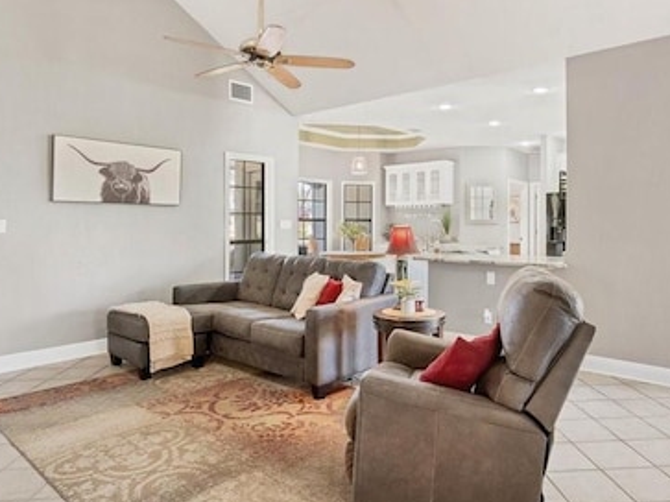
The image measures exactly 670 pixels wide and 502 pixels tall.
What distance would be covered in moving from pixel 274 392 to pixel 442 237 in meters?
6.17

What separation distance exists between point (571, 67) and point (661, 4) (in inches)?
32.1

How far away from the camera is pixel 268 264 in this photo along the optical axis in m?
4.89

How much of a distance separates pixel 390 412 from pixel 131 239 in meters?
3.93

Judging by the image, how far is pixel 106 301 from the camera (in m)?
5.03

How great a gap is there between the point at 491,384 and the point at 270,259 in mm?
3198

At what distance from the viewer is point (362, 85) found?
17.2 feet

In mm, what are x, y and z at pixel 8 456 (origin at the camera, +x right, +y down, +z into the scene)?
(-1715, 1086, 2881)

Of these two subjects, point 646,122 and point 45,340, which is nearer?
point 646,122

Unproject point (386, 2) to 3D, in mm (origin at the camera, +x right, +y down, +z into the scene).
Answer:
(465, -2163, 4158)

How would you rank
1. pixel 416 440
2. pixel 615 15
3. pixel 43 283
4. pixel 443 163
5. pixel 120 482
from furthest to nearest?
pixel 443 163
pixel 43 283
pixel 615 15
pixel 120 482
pixel 416 440

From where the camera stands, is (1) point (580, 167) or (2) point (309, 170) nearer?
(1) point (580, 167)

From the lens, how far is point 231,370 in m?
4.32

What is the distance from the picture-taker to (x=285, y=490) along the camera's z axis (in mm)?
2393

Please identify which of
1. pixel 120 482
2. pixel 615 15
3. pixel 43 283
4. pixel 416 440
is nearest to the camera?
pixel 416 440

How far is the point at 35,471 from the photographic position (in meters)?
2.70

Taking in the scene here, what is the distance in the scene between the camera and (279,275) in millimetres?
4712

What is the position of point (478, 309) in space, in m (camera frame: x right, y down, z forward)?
(1.46, 0.57, 4.84)

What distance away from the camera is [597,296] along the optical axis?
3916 mm

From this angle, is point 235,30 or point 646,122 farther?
point 235,30

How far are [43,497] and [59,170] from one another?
308 centimetres

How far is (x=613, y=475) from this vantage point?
7.85 feet

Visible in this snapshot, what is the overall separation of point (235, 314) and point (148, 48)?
2944mm
